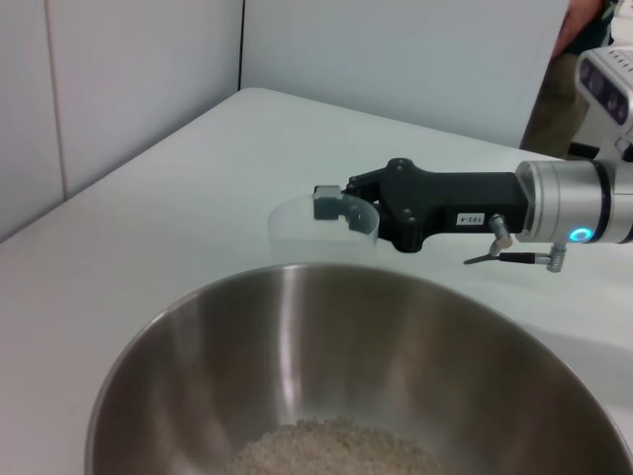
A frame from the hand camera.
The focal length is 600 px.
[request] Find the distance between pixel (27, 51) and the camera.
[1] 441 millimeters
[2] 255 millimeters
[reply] 1
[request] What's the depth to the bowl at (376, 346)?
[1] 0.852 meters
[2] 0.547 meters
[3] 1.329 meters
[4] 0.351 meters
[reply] 4
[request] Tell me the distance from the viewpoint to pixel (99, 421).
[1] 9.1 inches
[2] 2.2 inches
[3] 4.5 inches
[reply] 1
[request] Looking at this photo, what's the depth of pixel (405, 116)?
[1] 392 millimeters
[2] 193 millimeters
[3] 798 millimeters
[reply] 3
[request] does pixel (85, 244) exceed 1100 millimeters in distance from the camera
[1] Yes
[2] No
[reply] 2
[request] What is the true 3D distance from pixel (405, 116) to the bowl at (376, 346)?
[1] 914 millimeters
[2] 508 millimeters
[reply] 2
